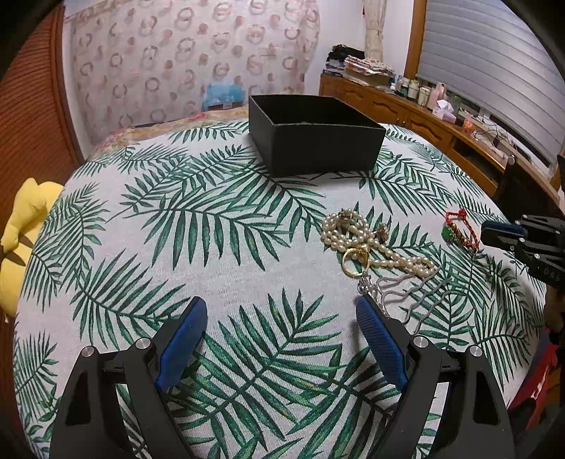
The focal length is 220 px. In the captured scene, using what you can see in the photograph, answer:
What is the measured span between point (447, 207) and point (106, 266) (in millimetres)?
358

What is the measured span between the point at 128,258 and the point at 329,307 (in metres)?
0.151

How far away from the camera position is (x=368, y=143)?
0.201 meters

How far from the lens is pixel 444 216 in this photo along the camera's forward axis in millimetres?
197

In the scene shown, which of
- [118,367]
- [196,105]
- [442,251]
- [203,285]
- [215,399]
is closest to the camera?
[118,367]

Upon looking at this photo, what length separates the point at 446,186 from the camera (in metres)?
0.242

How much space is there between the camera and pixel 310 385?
0.097m

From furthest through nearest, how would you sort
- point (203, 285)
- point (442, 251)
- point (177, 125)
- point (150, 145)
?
point (177, 125), point (150, 145), point (442, 251), point (203, 285)

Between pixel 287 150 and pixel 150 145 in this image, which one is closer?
pixel 287 150

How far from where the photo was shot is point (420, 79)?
1.196m

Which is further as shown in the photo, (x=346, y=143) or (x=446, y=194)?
(x=446, y=194)

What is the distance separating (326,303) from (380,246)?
0.066 m

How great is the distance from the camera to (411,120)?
3.482 feet

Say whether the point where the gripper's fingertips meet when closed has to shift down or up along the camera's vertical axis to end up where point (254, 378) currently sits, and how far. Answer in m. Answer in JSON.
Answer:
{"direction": "down", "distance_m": 0.038}

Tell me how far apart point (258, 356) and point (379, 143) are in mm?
230

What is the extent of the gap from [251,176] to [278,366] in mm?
172

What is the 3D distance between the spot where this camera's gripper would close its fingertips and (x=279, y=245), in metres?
0.040

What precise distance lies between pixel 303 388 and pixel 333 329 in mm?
39

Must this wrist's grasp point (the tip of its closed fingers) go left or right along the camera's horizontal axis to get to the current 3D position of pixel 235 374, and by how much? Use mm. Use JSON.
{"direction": "left", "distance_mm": 25}

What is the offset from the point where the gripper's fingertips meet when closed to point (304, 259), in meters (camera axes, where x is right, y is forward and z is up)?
(0.015, 0.019, 0.022)

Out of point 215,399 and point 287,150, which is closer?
point 215,399

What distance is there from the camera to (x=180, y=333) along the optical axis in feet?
0.270

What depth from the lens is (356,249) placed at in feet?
0.501

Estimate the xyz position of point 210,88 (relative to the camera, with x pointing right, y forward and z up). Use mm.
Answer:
(-647, 1526, 1367)

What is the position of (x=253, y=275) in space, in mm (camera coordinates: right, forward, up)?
(-19, 139, -23)

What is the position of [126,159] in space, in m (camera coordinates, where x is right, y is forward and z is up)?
(-0.223, 0.236, 0.116)

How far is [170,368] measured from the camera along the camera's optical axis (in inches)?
2.57
